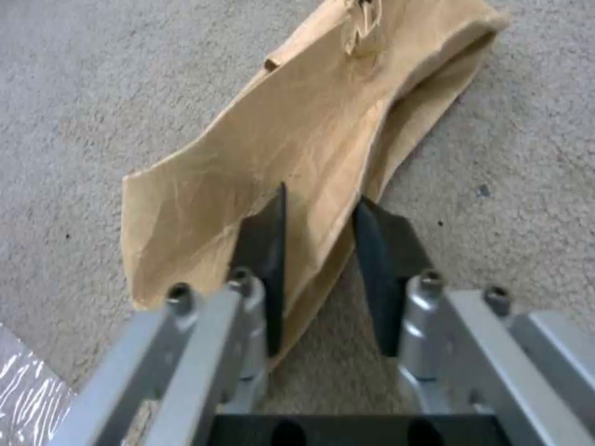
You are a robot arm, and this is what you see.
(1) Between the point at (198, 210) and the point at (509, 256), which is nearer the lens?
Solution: the point at (198, 210)
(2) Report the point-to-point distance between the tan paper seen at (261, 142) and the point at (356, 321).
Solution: 7.5 cm
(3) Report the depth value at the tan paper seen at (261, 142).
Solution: 12.7 cm
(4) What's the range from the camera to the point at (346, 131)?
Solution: 13.7 cm
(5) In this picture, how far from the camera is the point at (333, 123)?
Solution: 13.8 cm
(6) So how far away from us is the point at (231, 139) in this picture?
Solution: 11.8 cm
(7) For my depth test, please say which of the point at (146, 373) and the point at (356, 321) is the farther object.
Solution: the point at (356, 321)
